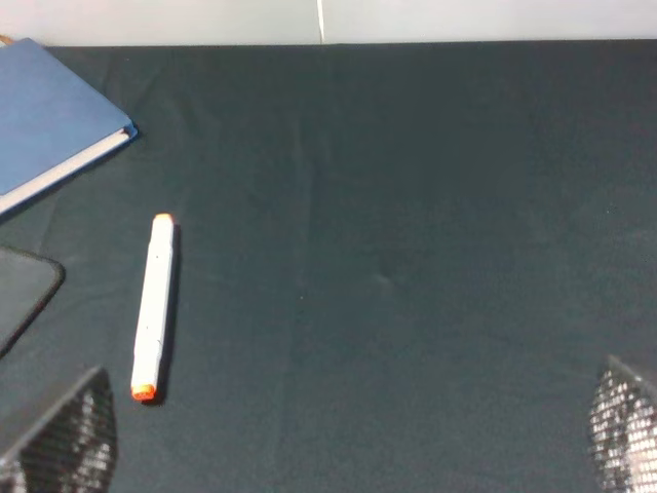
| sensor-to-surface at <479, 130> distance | 21.5 inches |
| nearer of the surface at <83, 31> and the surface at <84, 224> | The surface at <84, 224> |
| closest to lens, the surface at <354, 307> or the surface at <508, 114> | The surface at <354, 307> |
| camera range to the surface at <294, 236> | 19.0 inches |
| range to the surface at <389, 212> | 19.3 inches |
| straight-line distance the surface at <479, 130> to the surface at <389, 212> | 5.0 inches |
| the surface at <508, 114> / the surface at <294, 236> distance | 9.1 inches |
